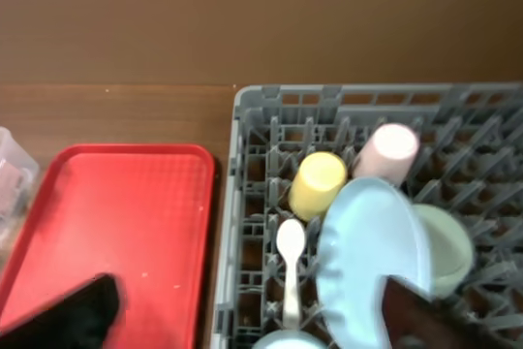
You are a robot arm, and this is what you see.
> Whether the yellow cup is to the gripper's right.
Yes
> How far must the jaws travel forward to reach the level of the yellow cup in centimetres? Use a full sentence.
In the pointing direction, the distance still to close between the jaws and the yellow cup is 27.0 centimetres.
